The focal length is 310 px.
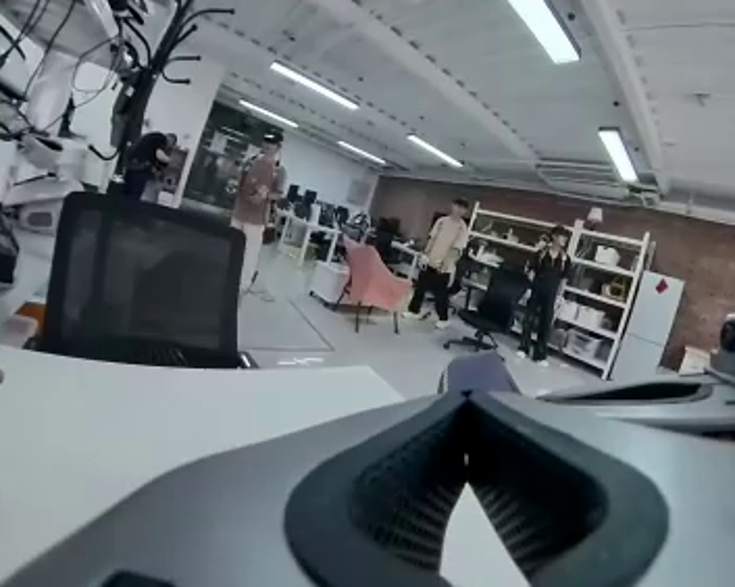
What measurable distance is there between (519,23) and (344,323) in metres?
3.188

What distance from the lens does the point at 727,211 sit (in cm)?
217.0

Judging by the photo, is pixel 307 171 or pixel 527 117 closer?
pixel 527 117

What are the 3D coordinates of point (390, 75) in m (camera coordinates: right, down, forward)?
(0.155, -2.625, 3.301)

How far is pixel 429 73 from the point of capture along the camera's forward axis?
8.958ft

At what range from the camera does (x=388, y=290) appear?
327.8cm

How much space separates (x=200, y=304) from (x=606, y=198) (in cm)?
507.7

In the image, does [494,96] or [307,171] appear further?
[307,171]

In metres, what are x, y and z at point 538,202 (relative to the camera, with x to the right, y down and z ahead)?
(2.752, -1.454, 4.463)

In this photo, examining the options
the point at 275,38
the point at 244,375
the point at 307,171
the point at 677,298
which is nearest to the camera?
the point at 244,375

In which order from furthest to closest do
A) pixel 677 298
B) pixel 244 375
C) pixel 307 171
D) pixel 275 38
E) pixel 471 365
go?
pixel 307 171, pixel 275 38, pixel 677 298, pixel 471 365, pixel 244 375

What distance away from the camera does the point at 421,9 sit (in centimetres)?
193.9

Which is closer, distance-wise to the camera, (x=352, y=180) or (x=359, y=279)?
(x=359, y=279)

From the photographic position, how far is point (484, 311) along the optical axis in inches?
131.95

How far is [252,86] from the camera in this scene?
15.215 feet

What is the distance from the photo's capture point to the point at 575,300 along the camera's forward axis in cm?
383.5

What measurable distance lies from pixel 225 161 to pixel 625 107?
5.610m

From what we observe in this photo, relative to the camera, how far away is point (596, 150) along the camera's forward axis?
300.7 centimetres

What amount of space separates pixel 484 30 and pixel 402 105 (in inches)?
88.52

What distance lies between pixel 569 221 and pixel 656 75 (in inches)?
113.76

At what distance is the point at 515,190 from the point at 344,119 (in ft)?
10.553

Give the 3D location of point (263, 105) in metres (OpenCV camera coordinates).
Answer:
(-1.856, -2.983, 4.707)

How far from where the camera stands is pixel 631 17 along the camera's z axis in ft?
3.401
